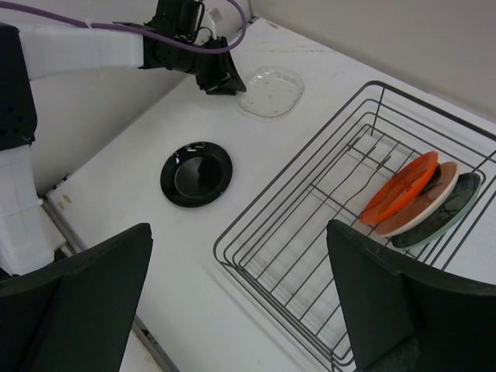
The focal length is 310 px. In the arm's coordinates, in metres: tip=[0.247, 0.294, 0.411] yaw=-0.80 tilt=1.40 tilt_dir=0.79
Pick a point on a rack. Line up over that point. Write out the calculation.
Rack: pixel (273, 248)
Spot straight below the gripper: (286, 321)
Offset right in the picture ≈ -0.014 m
Offset up in the picture ≈ 0.120 m
Picture right, in the arm's axes = (cos(yaw), sin(yaw)) = (cos(-0.80), sin(-0.80)) = (0.697, -0.717)
Picture up, in the arm's axes = (-sin(yaw), cos(yaw)) = (0.717, 0.697)
Move = offset right * picture right + offset up * picture up = -0.014 * (0.697, -0.717) + 0.120 * (0.717, 0.697) = (0.076, 0.094) m
New position = tip + move = (0.247, 0.294) + (0.076, 0.094) = (0.323, 0.388) m
Distance to move = sqrt(0.076^2 + 0.094^2) = 0.121 m
Lined up before the move (within 0.02 m)? 0.121 >= 0.02, so no
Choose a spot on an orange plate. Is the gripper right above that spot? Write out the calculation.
Orange plate: pixel (407, 184)
Spot straight below the gripper: (286, 321)
Offset right in the picture ≈ 0.193 m
Offset up in the picture ≈ 0.165 m
Picture right, in the arm's axes = (cos(yaw), sin(yaw)) = (cos(-0.80), sin(-0.80)) = (0.697, -0.717)
Picture up, in the arm's axes = (-sin(yaw), cos(yaw)) = (0.717, 0.697)
Move = offset right * picture right + offset up * picture up = 0.193 * (0.697, -0.717) + 0.165 * (0.717, 0.697) = (0.253, -0.023) m
New position = tip + move = (0.247, 0.294) + (0.253, -0.023) = (0.500, 0.271) m
Distance to move = sqrt(0.253^2 + (-0.023)^2) = 0.254 m
Lined up (within 0.02 m)? 0.254 >= 0.02, so no
